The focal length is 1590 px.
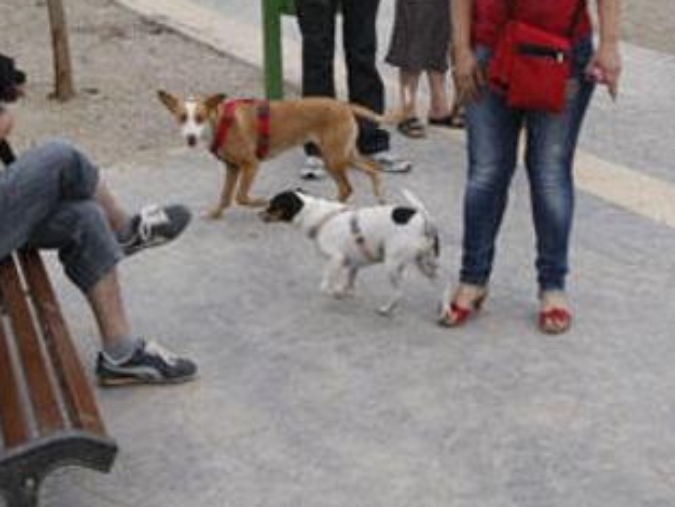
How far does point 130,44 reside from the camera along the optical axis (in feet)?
38.8

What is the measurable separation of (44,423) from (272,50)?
5327 millimetres

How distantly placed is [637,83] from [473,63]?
17.5 feet

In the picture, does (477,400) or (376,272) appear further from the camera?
(376,272)

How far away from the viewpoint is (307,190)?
7.64 meters

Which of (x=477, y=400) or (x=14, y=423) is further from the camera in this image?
(x=477, y=400)

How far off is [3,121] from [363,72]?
3.83 m

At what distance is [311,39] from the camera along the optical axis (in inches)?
304

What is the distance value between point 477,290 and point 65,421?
241 centimetres

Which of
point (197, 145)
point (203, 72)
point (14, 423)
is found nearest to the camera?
point (14, 423)

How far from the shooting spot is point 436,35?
8.30 metres

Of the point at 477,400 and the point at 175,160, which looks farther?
the point at 175,160

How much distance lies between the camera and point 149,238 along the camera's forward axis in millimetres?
5205

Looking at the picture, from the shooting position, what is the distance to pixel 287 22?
12750mm

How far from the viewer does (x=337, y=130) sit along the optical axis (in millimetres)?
7049

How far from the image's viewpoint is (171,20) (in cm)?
1283

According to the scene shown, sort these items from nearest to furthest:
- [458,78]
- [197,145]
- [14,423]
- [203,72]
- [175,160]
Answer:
[14,423], [458,78], [197,145], [175,160], [203,72]

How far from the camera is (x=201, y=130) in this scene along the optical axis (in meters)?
6.85

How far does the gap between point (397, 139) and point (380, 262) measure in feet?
9.77

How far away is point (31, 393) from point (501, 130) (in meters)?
2.30

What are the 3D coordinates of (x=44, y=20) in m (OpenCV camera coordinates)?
(-2.41, -1.92, 12.98)

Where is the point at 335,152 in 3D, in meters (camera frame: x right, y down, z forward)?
(-0.01, -0.45, 7.06)

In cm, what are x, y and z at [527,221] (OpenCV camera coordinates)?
(85, -15, 712)
